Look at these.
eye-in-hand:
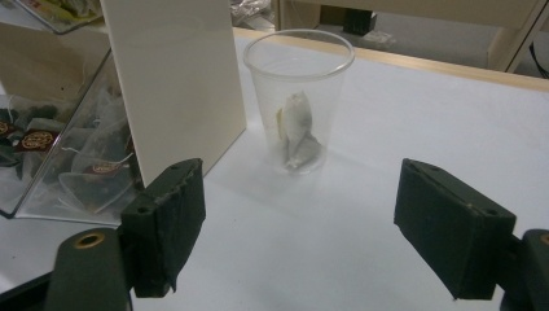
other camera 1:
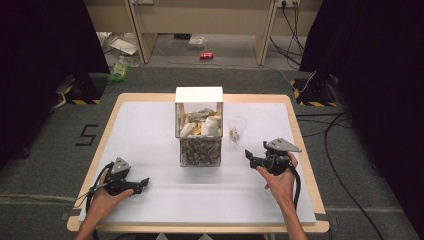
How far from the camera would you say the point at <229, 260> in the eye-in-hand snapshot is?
18.2 cm
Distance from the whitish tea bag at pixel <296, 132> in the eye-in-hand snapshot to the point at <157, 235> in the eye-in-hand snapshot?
13.8 cm
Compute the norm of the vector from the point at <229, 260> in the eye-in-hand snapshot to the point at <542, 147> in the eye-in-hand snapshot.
27.6 cm
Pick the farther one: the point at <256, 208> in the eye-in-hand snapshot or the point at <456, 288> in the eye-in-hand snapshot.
The point at <256, 208> in the eye-in-hand snapshot
